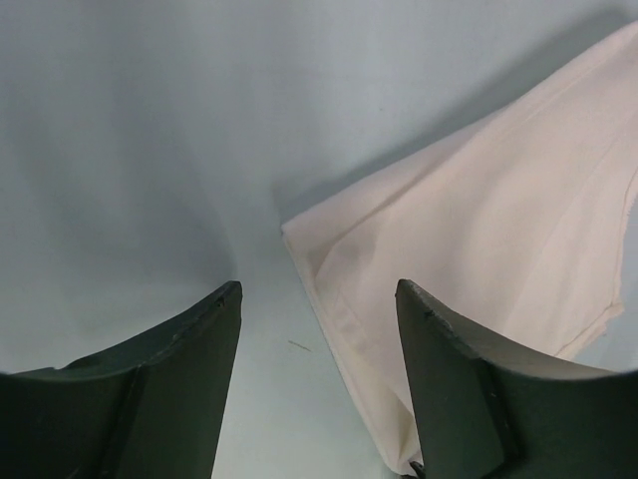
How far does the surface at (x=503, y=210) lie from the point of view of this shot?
21.9 cm
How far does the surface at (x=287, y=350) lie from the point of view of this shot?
17.8 cm
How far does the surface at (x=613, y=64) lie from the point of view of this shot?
22.3 cm
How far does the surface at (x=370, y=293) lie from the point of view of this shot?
19.0 cm
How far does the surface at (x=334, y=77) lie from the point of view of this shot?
14.3 cm
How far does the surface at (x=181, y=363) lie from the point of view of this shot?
8.8 cm
